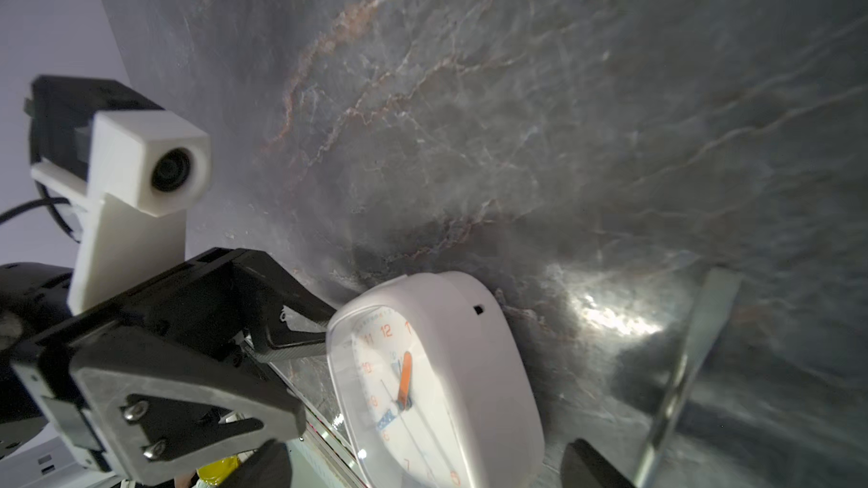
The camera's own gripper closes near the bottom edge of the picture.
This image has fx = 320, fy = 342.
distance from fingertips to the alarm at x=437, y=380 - 2 cm
